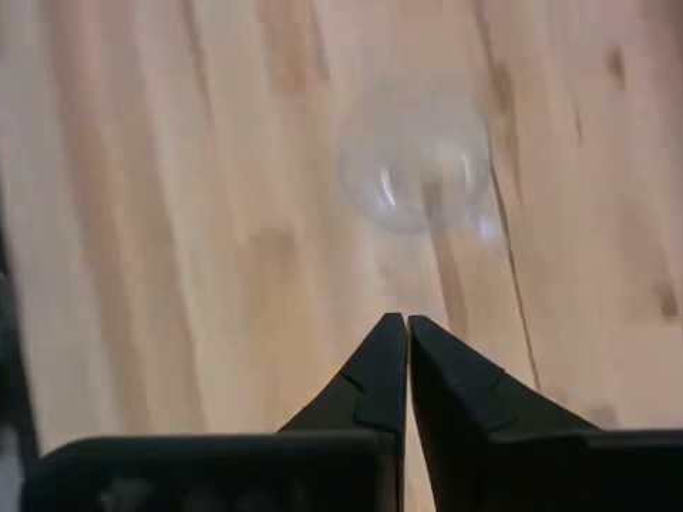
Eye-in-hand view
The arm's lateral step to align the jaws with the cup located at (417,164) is 1.7 cm to the right.
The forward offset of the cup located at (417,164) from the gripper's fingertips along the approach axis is 19.5 cm.
